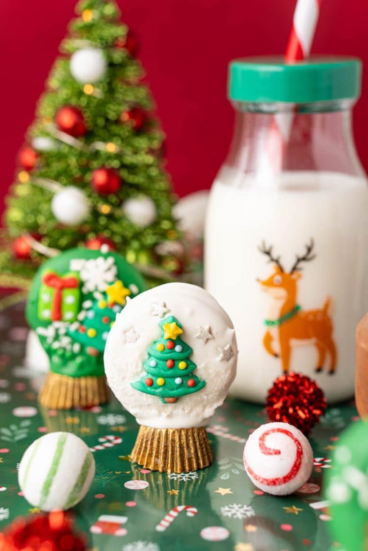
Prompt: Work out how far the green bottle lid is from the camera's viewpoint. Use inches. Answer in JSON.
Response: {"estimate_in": 20.2}

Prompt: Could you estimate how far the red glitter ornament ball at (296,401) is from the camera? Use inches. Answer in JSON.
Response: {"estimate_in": 19.5}

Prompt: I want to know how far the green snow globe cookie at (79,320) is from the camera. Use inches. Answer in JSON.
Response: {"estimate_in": 20.7}

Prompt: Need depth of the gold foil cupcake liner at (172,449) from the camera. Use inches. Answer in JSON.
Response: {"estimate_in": 18.9}

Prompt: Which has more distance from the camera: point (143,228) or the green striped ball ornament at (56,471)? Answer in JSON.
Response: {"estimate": "point (143,228)"}

